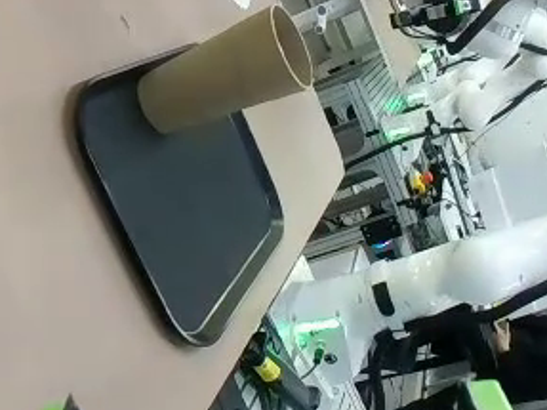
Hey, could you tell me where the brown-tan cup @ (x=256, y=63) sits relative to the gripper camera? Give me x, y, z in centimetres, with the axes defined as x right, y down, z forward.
(-2.6, -9.6, 60.1)

